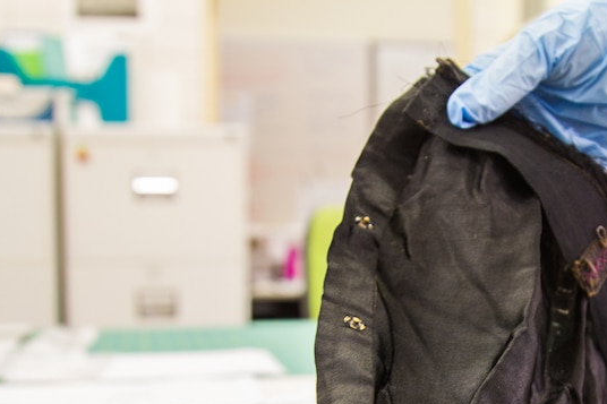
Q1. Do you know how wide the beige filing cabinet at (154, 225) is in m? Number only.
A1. 0.47

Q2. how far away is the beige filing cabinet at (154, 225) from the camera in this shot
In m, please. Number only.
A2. 3.21

